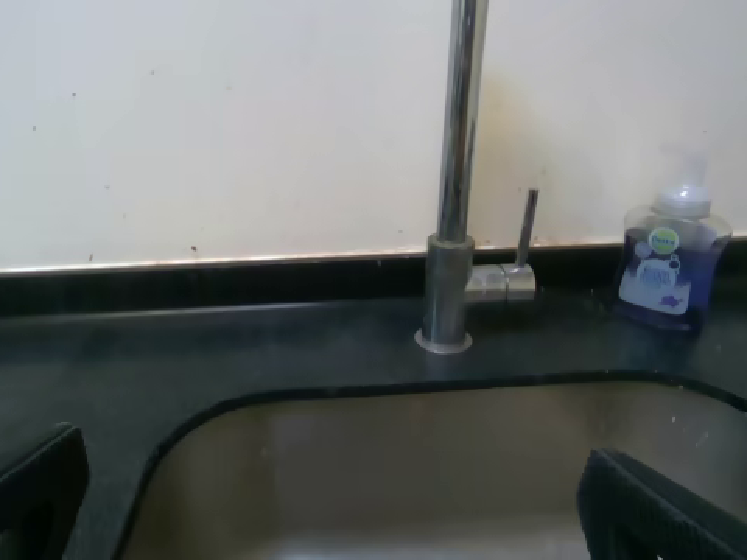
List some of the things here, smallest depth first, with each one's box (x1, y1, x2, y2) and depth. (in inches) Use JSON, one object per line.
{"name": "chrome faucet", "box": [416, 0, 538, 353], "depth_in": 15.7}
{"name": "purple soap bottle", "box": [613, 159, 731, 331], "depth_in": 16.8}

